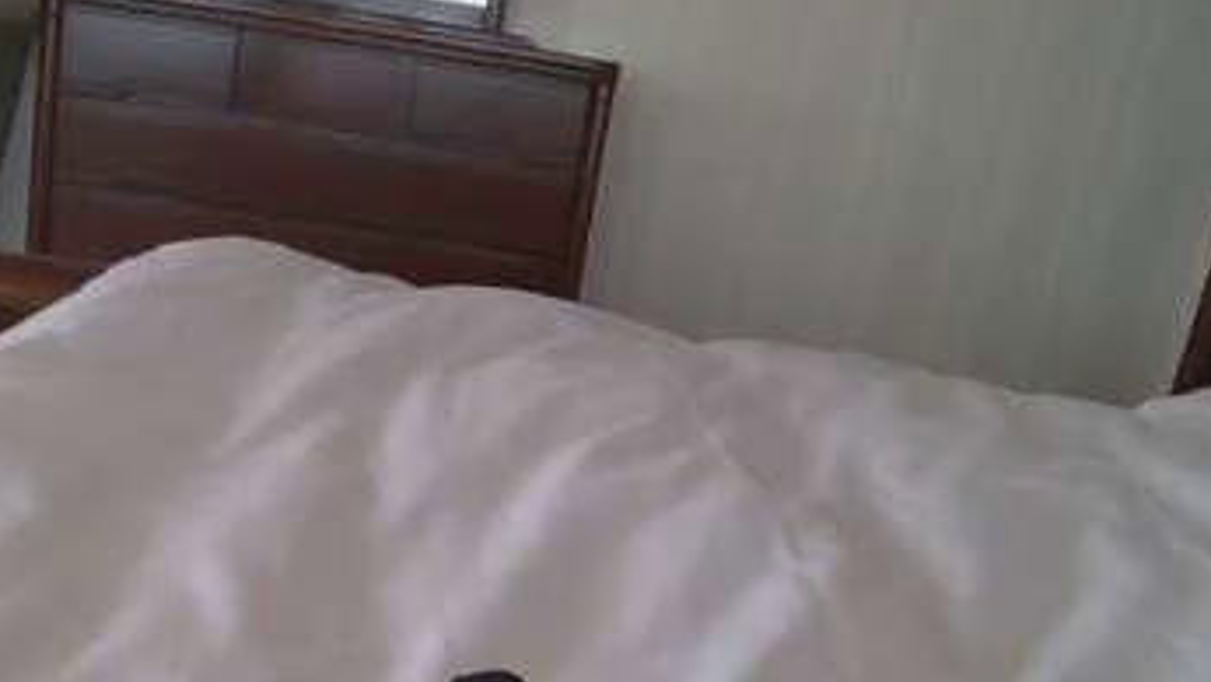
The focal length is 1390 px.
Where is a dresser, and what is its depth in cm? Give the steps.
Position in the image: (418, 152)
Edge pixels: (37, 117), (597, 177)
Size in pixels = √((597 − 37)² + (177 − 117)²) = 563 px
Real size ≈ 114.4 cm
Depth = focal length × real size ÷ size in pixels = 1390 × 114.4 ÷ 563 = 282.4 cm
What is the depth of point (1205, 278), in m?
3.381
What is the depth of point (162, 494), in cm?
66.0
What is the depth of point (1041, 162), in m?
3.307
